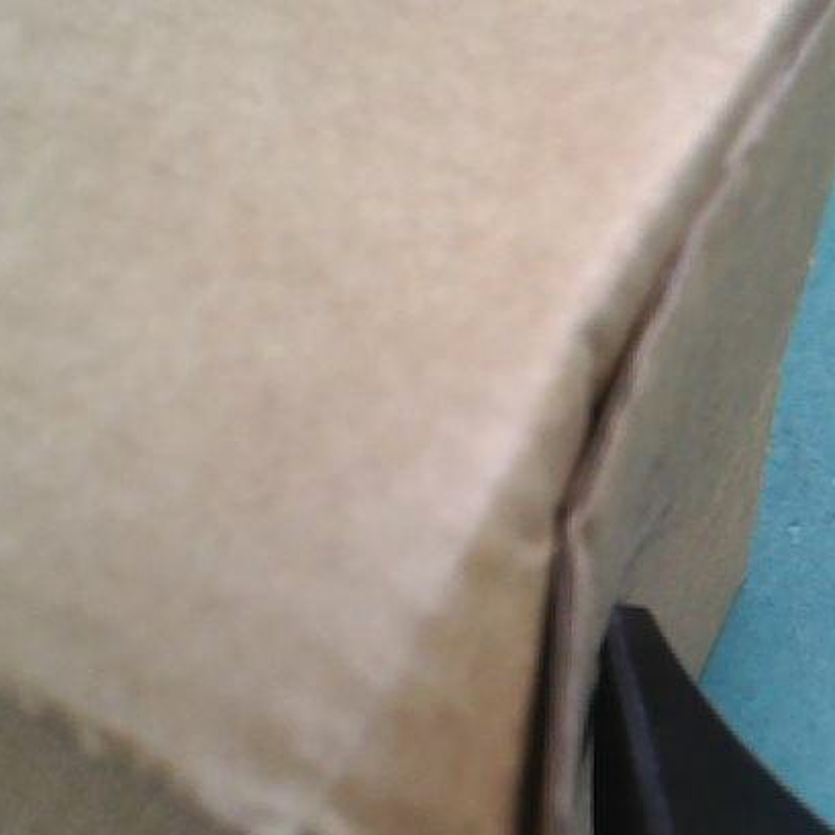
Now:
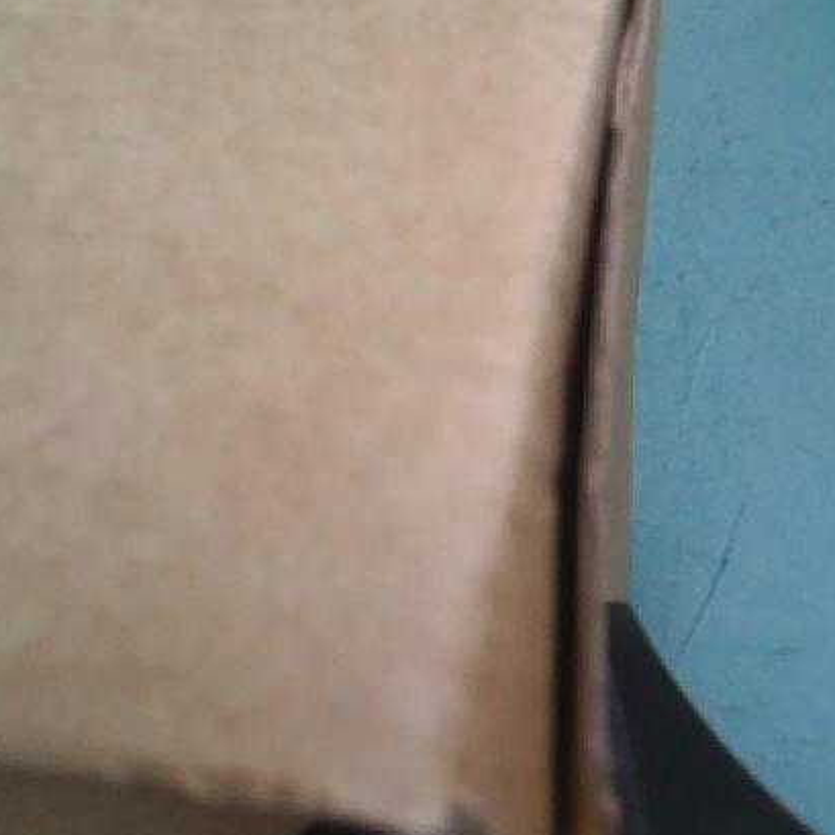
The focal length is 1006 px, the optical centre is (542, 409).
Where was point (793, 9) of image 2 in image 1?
out of view
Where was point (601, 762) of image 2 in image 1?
on the gripper
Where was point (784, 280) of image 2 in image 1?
out of view
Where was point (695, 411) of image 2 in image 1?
out of view
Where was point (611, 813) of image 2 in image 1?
on the gripper
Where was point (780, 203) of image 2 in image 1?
out of view
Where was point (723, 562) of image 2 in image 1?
out of view
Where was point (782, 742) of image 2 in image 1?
out of view
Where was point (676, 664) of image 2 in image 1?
out of view
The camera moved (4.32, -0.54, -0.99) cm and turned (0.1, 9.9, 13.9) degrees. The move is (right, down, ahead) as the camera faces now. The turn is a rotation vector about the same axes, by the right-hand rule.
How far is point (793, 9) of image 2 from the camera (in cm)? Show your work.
In image 1: out of view, so can't triangulate
Estimated depth ≈ 31.8 cm
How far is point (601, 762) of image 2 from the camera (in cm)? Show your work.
In image 1: it moves with the camera, so can't triangulate
Estimated depth ≈ 8.7 cm
